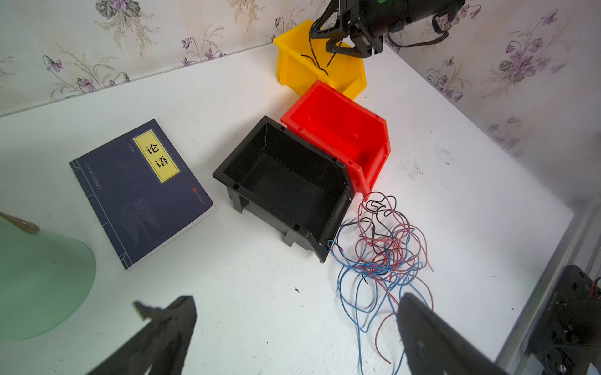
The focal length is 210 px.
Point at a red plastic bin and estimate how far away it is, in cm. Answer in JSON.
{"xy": [330, 121], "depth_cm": 41.1}
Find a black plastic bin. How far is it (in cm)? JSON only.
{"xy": [285, 180], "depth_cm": 36.1}
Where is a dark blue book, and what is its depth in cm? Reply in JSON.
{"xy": [149, 199], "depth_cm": 30.2}
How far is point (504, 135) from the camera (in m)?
0.57
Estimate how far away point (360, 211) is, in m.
0.36
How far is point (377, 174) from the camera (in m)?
0.36
